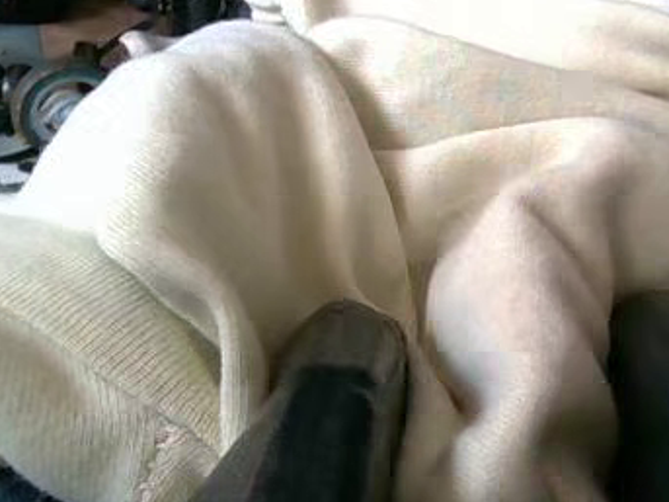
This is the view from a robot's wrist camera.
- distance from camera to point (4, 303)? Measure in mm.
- Looks like 85 mm.
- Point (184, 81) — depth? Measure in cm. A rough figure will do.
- Point (184, 81) sits about 10 cm away.
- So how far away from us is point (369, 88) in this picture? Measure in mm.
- Maybe 119 mm.
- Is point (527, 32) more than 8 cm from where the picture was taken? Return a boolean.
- True
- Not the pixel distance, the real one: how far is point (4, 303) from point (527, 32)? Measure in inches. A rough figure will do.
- About 4 in.
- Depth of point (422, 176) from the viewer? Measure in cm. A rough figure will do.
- It's roughly 11 cm from the lens.
